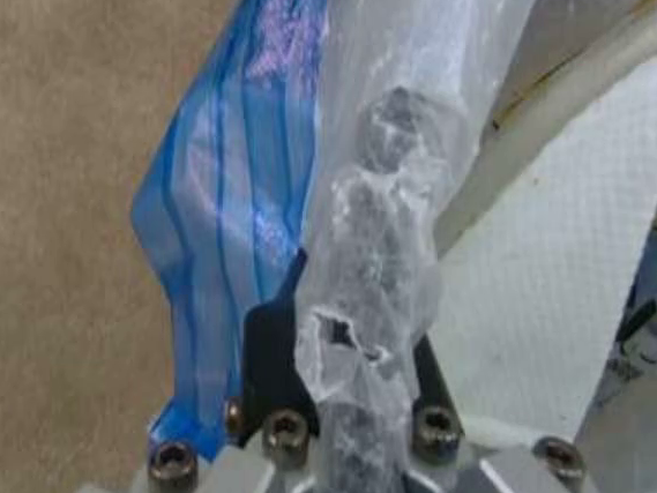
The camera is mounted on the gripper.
**what depth is point (91,226) at
In inches, please. Return JSON.**
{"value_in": 19.4}

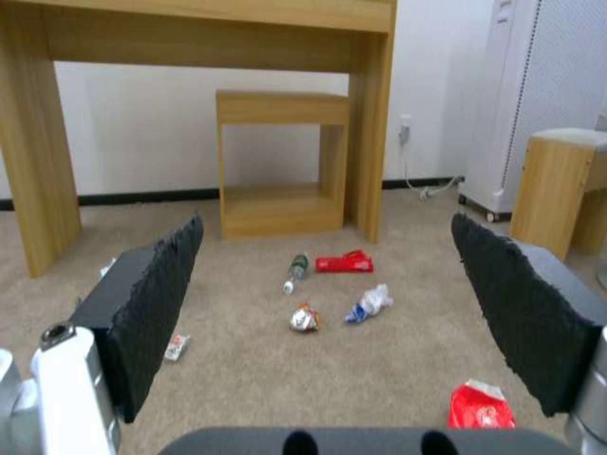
**what depth is point (234,376) at
In inches, please. Return JSON.**
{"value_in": 30.2}

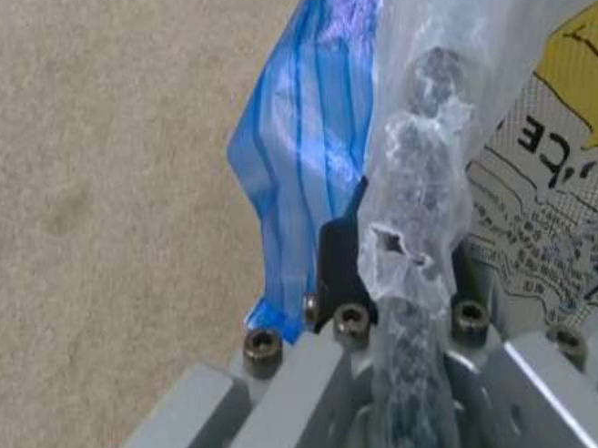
**what depth is point (148,323) at
In inches, please. Return JSON.**
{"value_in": 17.0}

